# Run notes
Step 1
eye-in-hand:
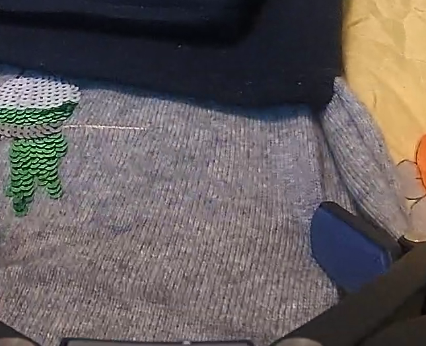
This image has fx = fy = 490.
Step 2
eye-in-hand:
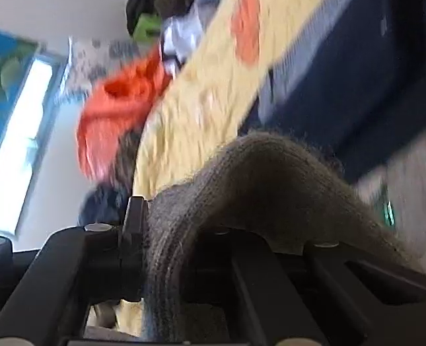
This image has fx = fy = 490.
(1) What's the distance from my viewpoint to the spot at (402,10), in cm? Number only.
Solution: 27.5
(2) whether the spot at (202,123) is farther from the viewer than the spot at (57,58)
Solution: No.
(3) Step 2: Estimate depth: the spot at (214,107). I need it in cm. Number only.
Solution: 71.8
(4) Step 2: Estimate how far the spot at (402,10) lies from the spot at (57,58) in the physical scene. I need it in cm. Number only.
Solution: 274.7
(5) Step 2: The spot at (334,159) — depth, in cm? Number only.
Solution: 35.0
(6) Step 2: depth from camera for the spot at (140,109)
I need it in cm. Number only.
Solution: 112.4
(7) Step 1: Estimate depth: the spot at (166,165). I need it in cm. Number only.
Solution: 16.2
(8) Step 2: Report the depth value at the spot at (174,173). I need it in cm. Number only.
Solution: 84.6
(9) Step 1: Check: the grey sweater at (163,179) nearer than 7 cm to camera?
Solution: No.
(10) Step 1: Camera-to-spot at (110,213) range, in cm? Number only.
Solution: 14.7
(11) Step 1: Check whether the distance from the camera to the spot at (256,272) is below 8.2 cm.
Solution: No.
